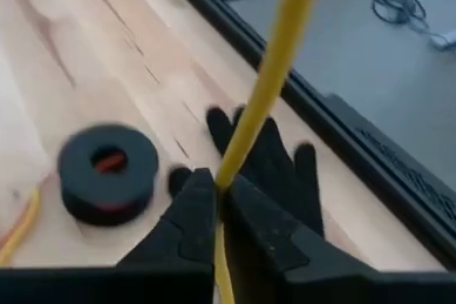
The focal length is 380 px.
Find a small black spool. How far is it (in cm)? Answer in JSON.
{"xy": [107, 197], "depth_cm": 23.9}
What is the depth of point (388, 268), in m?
0.27
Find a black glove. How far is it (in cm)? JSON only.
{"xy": [284, 178], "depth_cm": 29.4}
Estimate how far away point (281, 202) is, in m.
0.28
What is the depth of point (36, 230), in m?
0.25
